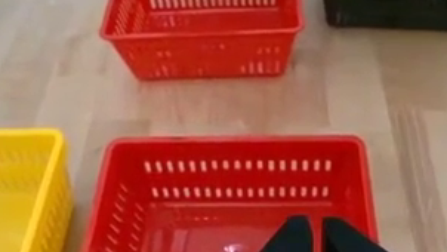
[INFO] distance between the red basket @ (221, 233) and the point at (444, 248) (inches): 5.7
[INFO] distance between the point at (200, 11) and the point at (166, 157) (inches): 8.1
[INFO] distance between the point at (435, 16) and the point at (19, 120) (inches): 13.9
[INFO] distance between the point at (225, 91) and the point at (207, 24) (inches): 3.3
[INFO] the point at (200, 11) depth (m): 0.458
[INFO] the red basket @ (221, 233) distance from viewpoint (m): 0.309
